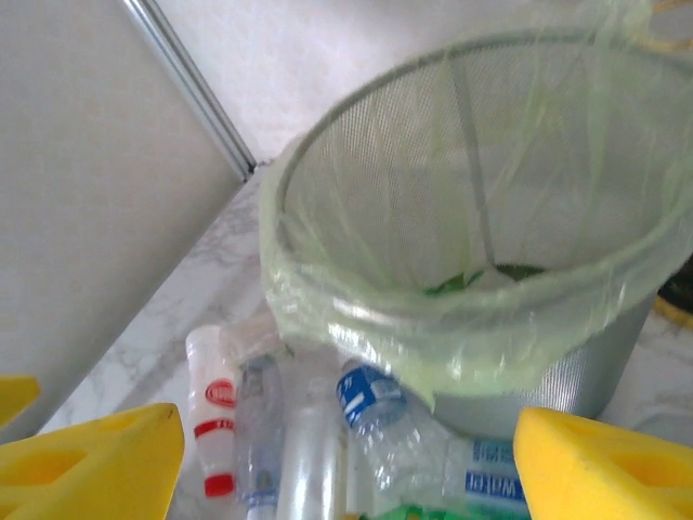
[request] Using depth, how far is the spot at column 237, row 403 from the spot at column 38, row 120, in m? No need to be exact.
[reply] About 0.52 meters, straight-line.
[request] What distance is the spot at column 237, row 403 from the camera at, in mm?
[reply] I'd say 489 millimeters.
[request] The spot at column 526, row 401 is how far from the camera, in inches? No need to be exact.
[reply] I'd estimate 11 inches.
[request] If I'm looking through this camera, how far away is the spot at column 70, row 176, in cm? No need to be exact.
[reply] Close to 68 centimeters.
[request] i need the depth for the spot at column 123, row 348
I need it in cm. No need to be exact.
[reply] It's about 69 centimeters away.
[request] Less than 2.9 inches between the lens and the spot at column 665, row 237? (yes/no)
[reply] No
